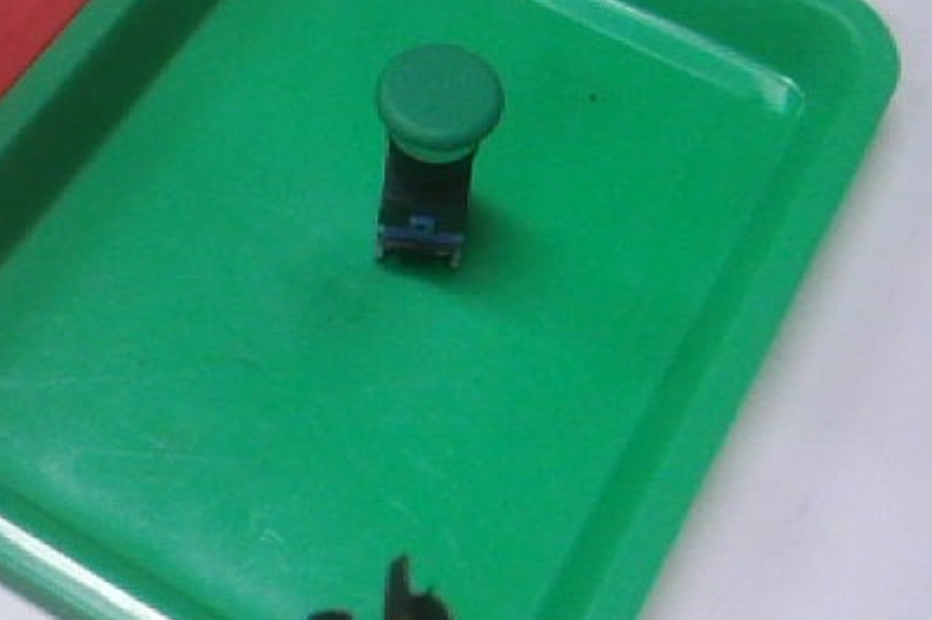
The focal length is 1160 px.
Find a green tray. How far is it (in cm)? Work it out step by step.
Location: (126, 354)
Edges: (8, 96), (718, 443)
Span in pixels = √((718 - 8)² + (443 - 96)²) = 790 px
Real span ≈ 25.7 cm
Depth = focal length × real span / span in pixels = 1160 × 25.7 / 790 = 37.7 cm
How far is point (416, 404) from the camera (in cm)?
38.2
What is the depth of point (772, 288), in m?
0.376
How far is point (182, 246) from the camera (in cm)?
40.2
